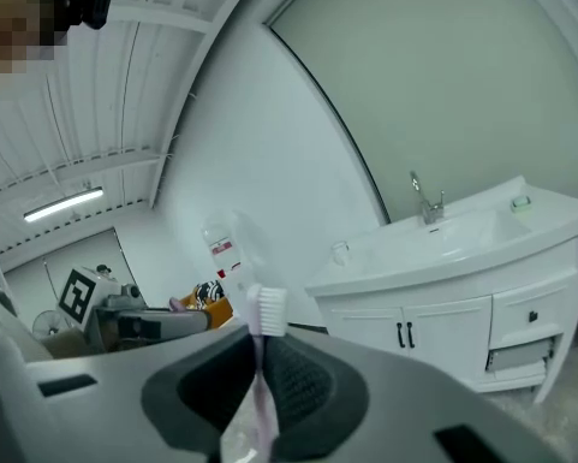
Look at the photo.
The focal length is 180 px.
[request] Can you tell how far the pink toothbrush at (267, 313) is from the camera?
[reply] About 89 millimetres
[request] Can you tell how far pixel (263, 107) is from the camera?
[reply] About 1150 millimetres
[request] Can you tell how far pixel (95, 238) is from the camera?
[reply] About 2544 millimetres
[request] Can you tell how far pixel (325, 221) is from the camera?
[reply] About 1178 millimetres
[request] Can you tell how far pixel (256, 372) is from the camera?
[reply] About 93 millimetres
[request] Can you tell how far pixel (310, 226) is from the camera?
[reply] About 1260 millimetres
